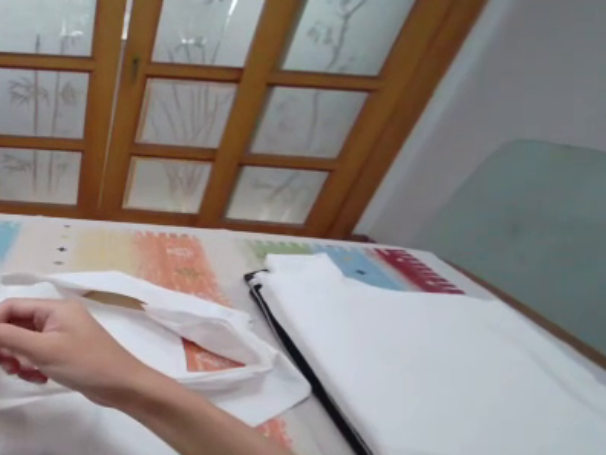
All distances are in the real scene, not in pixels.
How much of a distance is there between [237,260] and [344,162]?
173.4cm

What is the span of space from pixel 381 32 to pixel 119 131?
3.496 feet

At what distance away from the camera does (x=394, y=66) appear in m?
2.262

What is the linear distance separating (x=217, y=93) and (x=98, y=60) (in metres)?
0.532

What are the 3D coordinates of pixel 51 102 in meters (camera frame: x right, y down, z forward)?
(-0.989, -0.736, 1.880)

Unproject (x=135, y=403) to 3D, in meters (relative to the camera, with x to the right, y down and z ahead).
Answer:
(-0.089, 0.138, 0.265)

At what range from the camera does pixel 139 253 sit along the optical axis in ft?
2.452

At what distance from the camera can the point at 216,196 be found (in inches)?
95.73

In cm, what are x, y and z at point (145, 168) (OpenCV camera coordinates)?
(-68.8, -38.6, 225.0)

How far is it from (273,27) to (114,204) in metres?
1.128

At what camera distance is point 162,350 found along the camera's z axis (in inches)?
20.12

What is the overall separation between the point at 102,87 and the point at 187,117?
0.408 m

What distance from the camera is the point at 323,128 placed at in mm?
2396

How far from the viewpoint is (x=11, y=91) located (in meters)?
1.794

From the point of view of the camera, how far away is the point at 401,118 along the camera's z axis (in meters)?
2.452

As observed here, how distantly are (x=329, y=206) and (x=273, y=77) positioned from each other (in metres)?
0.875

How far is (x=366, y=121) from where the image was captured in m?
2.429

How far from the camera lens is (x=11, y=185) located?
203.2cm
